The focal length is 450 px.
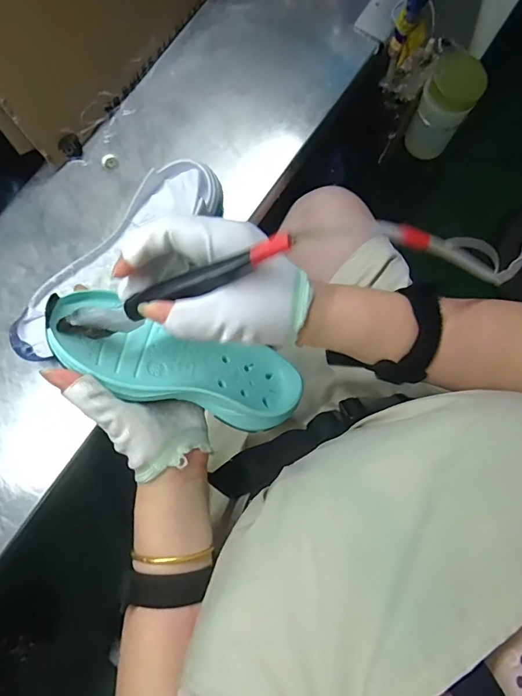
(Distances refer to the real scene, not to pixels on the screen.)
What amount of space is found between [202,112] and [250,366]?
0.342m

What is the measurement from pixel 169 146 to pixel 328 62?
0.756ft

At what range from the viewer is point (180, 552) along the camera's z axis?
317 mm

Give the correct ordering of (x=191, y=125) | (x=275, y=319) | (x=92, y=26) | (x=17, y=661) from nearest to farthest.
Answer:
(x=275, y=319), (x=92, y=26), (x=191, y=125), (x=17, y=661)

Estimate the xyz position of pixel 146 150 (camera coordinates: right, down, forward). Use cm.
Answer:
(-13.5, -23.2, 52.5)

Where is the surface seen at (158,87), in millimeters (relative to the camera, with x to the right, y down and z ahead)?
(-123, -312, 535)

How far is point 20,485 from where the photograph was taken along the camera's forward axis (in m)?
0.460

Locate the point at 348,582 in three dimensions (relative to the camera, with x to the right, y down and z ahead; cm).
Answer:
(4.0, 10.6, 20.3)

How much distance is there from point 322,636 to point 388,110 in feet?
2.156

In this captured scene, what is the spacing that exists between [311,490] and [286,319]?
10.2 cm

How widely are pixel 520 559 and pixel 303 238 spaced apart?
458mm

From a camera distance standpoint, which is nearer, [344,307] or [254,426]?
[344,307]

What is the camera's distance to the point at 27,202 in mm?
509

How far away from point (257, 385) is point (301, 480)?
11.1cm

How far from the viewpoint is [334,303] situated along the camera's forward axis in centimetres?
28.5

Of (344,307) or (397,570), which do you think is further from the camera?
(344,307)

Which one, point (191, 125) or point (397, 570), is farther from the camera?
point (191, 125)

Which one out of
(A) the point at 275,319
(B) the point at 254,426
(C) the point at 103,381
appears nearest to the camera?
(A) the point at 275,319

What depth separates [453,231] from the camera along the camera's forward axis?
4.100ft

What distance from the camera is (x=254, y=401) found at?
36.0 centimetres

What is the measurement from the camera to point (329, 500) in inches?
9.75

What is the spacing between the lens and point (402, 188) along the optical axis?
130.6 centimetres

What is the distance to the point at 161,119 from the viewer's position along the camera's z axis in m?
0.530
